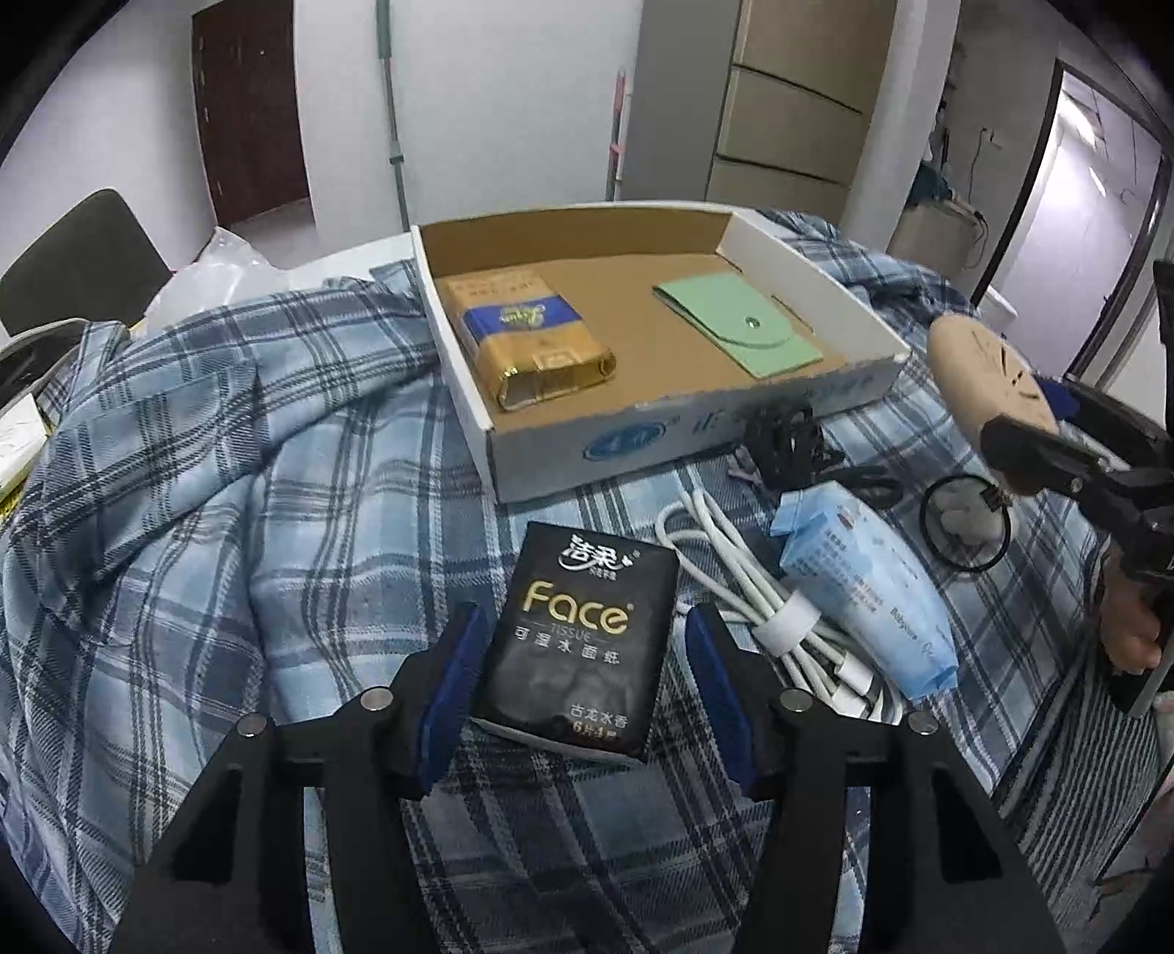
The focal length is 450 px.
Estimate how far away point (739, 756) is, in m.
0.070
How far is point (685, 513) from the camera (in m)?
0.170
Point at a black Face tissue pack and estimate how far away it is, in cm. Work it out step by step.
Position in the image: (580, 641)
Endpoints: (497, 626), (663, 659)
Span in pixels = √((663 − 497)² + (659 − 626)²) = 169 px
Actual span ≈ 4.6 cm
Distance = focal length × actual span / span in pixels = 450 × 4.6 / 169 = 12.2 cm
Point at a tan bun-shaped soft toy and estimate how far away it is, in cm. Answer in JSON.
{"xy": [960, 372], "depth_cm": 11.2}
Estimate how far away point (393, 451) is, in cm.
17.0
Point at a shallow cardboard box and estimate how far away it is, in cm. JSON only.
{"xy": [674, 398], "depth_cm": 14.6}
